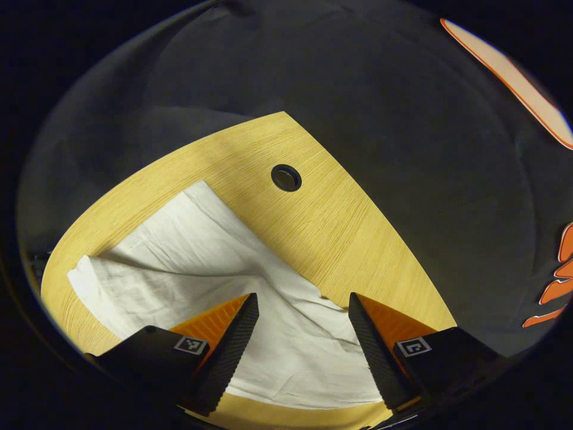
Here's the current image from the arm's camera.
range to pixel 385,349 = 6.0cm
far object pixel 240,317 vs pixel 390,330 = Pixel 240,317
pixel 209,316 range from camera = 10.2cm
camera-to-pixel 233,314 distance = 10.8cm
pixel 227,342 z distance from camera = 7.4cm
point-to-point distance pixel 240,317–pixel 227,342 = 3.1cm
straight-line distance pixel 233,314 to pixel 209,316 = 1.7cm
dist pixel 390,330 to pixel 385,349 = 2.0cm
